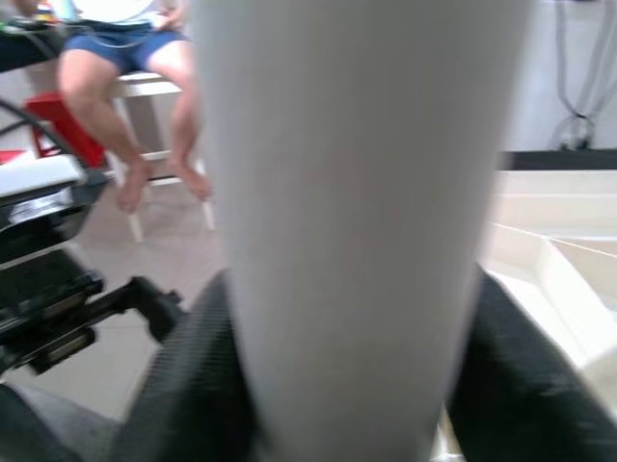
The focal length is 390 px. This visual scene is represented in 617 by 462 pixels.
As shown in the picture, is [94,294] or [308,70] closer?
[308,70]

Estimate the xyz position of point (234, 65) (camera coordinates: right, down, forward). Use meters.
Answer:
(-0.009, -0.020, 0.049)

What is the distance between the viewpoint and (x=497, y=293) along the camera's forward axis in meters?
0.07

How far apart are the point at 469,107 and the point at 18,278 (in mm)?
215

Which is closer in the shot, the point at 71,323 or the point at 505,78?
the point at 505,78

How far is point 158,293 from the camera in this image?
0.781 feet

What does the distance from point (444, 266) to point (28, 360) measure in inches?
8.57

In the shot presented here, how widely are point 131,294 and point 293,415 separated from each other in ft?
0.67

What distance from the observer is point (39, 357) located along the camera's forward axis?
198 mm

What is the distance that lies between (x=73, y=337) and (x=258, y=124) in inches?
8.27

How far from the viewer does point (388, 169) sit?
50 millimetres

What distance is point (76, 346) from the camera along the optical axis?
0.21 m

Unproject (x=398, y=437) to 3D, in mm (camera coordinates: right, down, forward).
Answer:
(14, 33, 61)

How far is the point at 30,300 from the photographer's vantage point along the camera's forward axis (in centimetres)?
18.7

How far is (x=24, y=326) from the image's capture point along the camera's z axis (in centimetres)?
18.6

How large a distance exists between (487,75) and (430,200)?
0.055ft

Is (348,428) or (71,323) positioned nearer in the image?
(348,428)

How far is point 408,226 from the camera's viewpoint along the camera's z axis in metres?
0.05

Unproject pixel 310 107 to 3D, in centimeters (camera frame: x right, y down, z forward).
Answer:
(0.0, -1.4, 4.7)

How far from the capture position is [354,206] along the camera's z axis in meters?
0.05
